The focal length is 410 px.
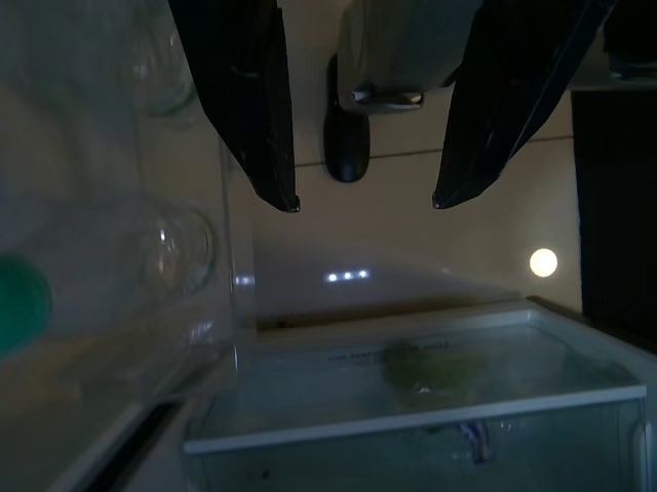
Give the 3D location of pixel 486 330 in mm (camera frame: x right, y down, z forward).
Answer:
(234, 115, 602)

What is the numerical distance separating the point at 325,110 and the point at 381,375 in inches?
16.25

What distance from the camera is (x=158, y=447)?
36.3 cm

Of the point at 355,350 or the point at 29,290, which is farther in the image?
the point at 355,350

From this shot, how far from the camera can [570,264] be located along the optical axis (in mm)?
698

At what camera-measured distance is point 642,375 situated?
1.338 feet

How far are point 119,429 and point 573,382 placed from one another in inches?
16.66

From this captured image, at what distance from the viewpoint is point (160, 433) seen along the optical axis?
0.382 meters

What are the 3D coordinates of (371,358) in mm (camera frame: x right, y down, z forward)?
(59, 145, 564)

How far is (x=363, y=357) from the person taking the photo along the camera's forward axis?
0.570 m

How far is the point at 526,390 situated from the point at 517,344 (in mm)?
133

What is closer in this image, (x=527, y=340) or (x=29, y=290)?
(x=29, y=290)

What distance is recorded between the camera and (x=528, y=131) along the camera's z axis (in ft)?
0.250

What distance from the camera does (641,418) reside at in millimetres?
409

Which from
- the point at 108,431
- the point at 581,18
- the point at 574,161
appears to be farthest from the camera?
the point at 574,161

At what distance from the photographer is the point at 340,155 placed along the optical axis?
0.637m

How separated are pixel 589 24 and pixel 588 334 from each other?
20.78 inches

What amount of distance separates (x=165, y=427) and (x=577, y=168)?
2.342ft

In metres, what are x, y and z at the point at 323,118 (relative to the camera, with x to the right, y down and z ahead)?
(-0.008, -0.217, 0.648)

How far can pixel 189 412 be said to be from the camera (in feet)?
1.446

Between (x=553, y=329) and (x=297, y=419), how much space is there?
1.232 feet

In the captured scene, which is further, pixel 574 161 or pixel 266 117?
pixel 574 161

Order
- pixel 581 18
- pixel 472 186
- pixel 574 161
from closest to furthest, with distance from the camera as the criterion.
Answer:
pixel 581 18, pixel 472 186, pixel 574 161
